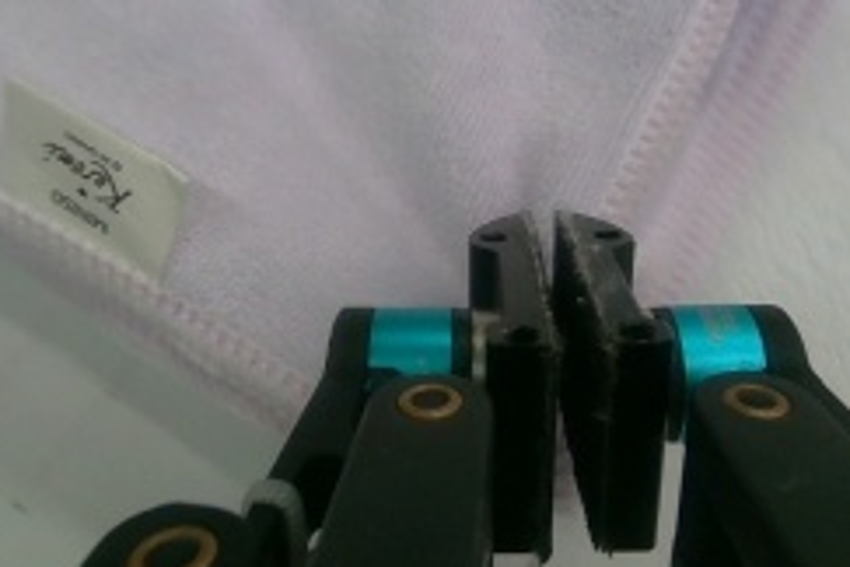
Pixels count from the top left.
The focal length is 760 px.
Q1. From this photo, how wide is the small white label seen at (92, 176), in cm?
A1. 2.2

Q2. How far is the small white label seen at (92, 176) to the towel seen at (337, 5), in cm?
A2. 6.4

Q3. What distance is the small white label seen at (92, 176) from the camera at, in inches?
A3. 5.9

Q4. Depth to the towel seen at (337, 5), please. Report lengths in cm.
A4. 17.1

